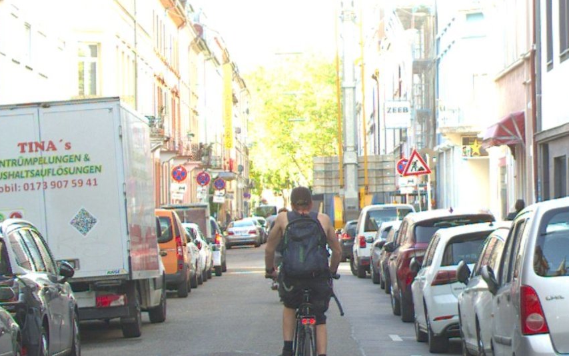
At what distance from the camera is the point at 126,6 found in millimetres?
79720

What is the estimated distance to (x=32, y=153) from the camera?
30.2m

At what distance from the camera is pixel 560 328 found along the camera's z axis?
1544 cm

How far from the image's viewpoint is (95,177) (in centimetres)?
3019

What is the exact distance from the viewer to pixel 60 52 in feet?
188
